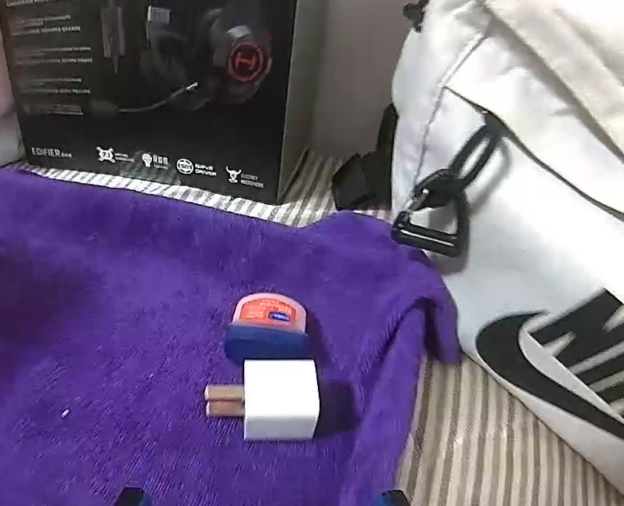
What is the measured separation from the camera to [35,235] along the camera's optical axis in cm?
26.1

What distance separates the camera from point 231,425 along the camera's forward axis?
0.189 metres

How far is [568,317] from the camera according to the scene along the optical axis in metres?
0.175

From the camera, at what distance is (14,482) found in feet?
0.498

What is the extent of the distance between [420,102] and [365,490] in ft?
0.538

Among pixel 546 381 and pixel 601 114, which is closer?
pixel 601 114

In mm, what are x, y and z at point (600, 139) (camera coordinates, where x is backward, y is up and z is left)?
(-173, 55, -119)

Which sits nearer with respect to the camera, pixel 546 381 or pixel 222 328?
pixel 546 381

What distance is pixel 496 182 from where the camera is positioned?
7.28 inches

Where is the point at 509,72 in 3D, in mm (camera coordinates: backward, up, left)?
(-180, 79, -82)

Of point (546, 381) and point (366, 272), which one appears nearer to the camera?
point (546, 381)

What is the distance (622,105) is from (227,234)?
197mm

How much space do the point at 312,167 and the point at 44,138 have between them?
0.207 m

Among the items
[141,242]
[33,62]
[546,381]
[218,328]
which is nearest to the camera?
[546,381]

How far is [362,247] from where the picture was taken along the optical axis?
0.235 m

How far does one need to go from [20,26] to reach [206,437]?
0.296 m

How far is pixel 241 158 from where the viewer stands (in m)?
0.306

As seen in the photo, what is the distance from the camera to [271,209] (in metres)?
0.322

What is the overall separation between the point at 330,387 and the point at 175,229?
11.5cm

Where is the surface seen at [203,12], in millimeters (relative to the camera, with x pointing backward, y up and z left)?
(-247, 142, 56)

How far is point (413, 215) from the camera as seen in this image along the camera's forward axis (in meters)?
0.210

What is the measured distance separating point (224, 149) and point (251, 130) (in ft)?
0.080

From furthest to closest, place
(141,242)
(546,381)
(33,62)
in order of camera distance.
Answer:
(33,62) > (141,242) > (546,381)
